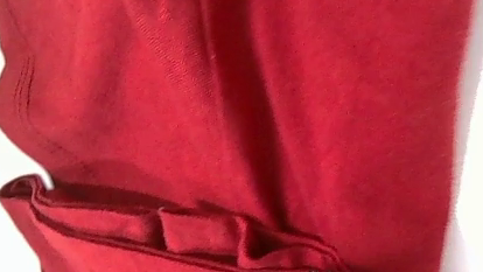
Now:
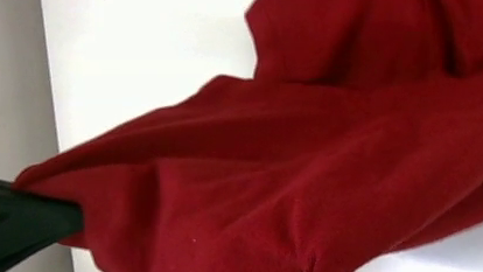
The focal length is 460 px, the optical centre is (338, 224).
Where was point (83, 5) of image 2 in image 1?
out of view
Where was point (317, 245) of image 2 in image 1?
moved
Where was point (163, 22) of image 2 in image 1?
out of view
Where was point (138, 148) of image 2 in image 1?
out of view
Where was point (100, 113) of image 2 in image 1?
out of view
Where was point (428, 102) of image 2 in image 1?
out of view
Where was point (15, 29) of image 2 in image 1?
out of view
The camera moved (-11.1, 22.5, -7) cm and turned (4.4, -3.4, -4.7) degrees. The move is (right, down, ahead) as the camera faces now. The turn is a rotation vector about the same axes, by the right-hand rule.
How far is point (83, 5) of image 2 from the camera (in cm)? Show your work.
Same point in image 1: out of view, so can't triangulate
Depth ~ 52.9 cm
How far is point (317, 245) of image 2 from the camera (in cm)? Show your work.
Same point in image 1: it moved, so can't triangulate
Depth ~ 13.5 cm
